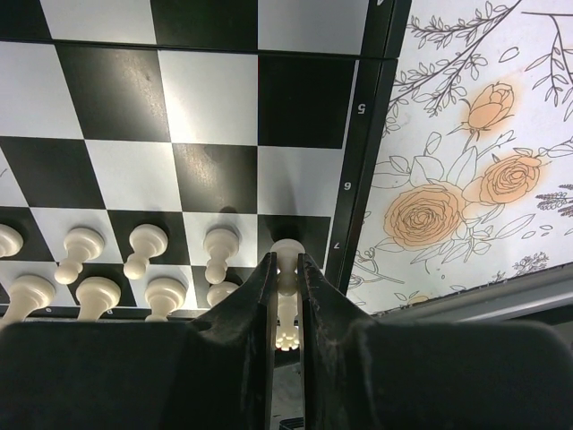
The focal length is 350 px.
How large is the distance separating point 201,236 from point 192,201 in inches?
0.74

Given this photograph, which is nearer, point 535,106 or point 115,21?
point 115,21

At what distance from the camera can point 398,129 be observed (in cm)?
14.5

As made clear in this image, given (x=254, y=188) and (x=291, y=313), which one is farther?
(x=291, y=313)

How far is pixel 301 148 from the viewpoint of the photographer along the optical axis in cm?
13.1

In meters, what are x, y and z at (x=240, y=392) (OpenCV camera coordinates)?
(-0.008, 0.029, 0.058)

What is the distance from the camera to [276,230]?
0.155m

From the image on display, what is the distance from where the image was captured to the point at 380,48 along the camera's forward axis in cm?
11.1

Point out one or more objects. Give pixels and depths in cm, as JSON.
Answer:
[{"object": "cream-white pawn", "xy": [286, 255], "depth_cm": 15.2}]

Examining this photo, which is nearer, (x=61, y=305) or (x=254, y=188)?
(x=254, y=188)

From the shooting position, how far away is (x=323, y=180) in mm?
140

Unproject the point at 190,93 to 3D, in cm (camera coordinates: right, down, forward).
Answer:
(-3.4, -4.2, 11.8)

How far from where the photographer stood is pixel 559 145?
0.150 m

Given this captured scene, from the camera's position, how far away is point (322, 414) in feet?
0.224

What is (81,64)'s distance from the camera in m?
0.111

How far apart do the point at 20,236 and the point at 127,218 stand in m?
0.050

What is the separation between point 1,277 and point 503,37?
240 mm

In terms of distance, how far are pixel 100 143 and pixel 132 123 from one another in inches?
0.62
